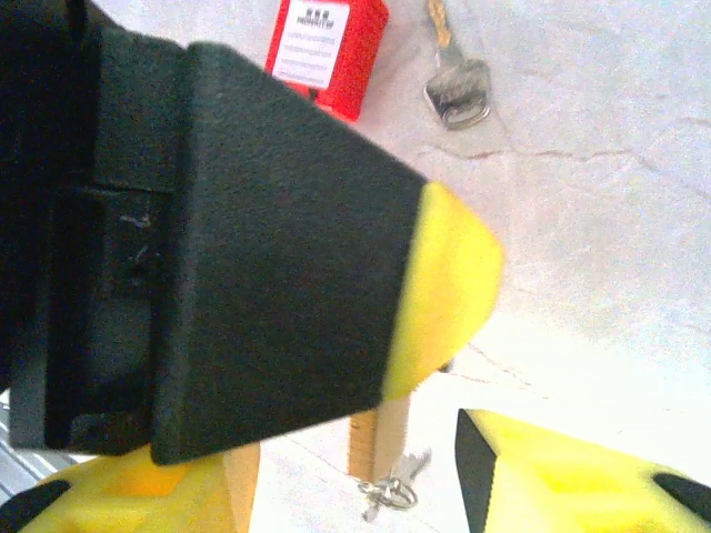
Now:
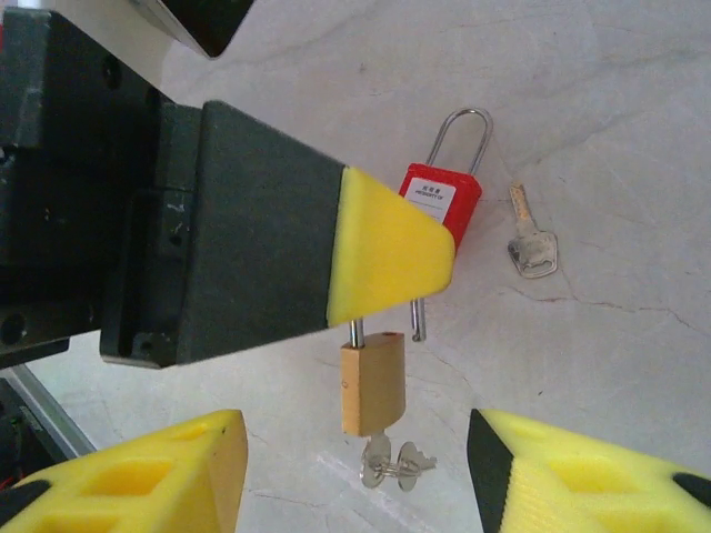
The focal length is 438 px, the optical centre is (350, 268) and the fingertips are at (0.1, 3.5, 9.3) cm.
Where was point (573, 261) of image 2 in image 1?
[511, 99]
